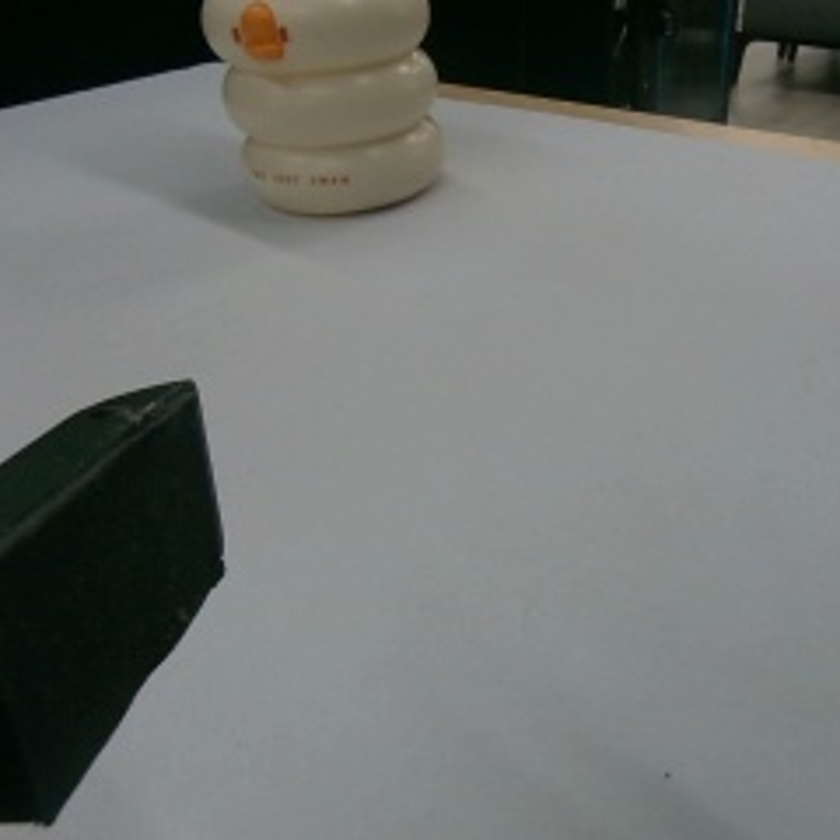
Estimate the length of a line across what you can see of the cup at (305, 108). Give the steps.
True span ≈ 9.6 cm
Edges: (225, 108), (432, 108)
Span in pixels = 432 - 225 = 207 px
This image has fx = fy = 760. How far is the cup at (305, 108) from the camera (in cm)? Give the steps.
Distance = focal length × true span / span in pixels = 760 × 9.6 / 207 = 35.2 cm
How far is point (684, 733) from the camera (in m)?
0.15
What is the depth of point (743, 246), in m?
0.33
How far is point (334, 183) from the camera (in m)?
0.36
